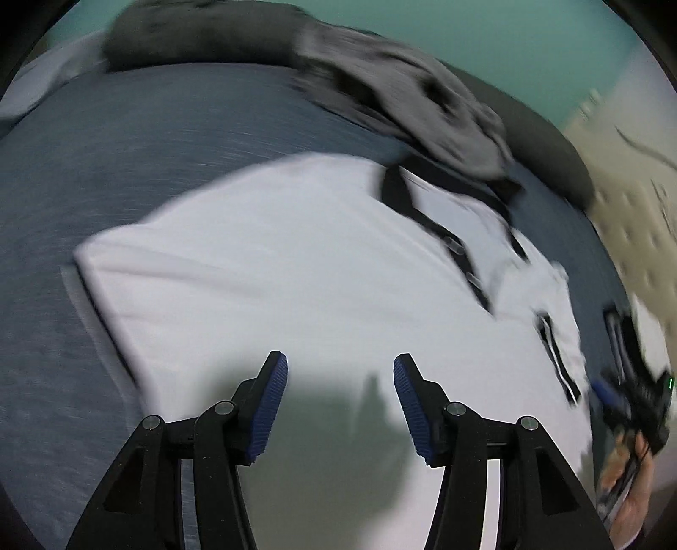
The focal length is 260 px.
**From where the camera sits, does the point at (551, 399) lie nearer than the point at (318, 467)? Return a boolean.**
false

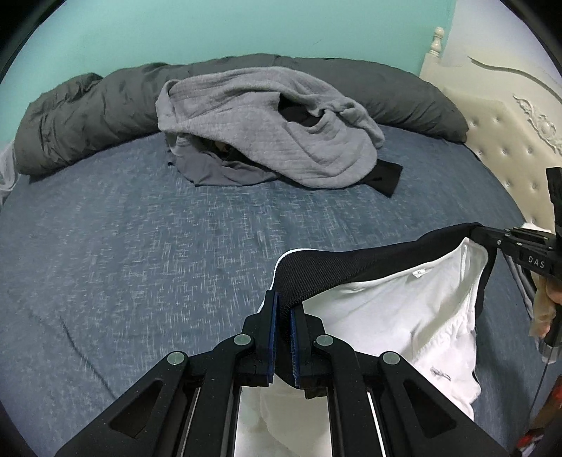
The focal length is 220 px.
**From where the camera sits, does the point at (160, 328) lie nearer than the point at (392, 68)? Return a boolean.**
true

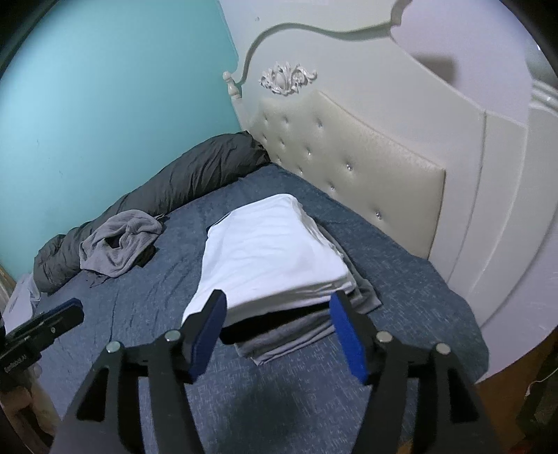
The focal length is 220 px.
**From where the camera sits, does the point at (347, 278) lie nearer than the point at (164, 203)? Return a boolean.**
true

